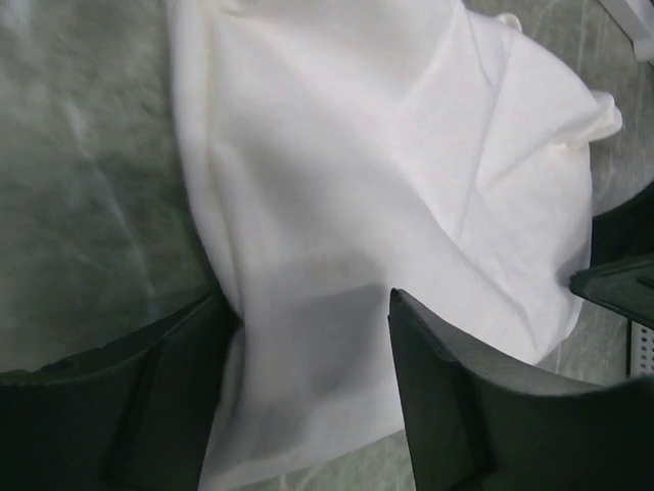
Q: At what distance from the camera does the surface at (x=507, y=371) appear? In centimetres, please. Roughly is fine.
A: approx. 7 cm
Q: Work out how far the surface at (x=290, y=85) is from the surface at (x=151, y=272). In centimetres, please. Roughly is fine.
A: approx. 8 cm
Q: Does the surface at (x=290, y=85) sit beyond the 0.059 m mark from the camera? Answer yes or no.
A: yes
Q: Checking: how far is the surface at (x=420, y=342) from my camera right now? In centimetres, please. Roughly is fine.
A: approx. 10 cm
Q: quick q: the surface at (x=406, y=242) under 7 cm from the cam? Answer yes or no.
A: no
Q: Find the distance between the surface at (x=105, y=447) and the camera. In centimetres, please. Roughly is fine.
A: approx. 7 cm
